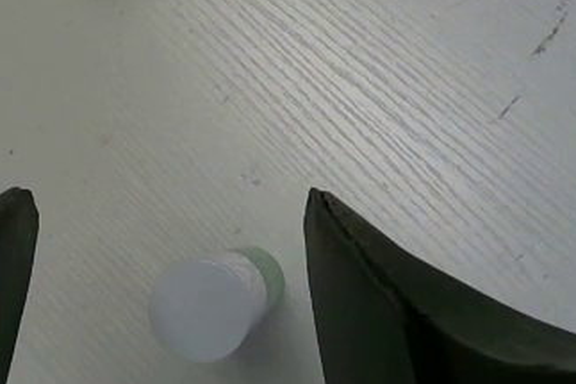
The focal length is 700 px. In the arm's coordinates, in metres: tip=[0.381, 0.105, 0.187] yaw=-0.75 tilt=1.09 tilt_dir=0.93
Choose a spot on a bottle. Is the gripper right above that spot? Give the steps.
Bottle: at (216, 304)
Spot straight below the gripper: (257, 239)
Error right in the image ≈ 0.001 m
Error up in the image ≈ -0.023 m
Image right, in the arm's axes = (cos(yaw), sin(yaw)) = (cos(-0.75), sin(-0.75)) = (0.732, -0.682)
Image up, in the arm's axes = (-sin(yaw), cos(yaw)) = (0.682, 0.732)
Move = error right × image right + error up × image up = 0.001 × (0.732, -0.682) + (-0.023) × (0.682, 0.732) = (-0.015, -0.018) m
Goal = tip + move = (0.381, 0.105) + (-0.015, -0.018) = (0.366, 0.087) m
Length of the move = √((-0.015)² + (-0.018)²) = 0.023 m
Lined up (within 0.02 m)? 0.023 ≥ 0.02, so no
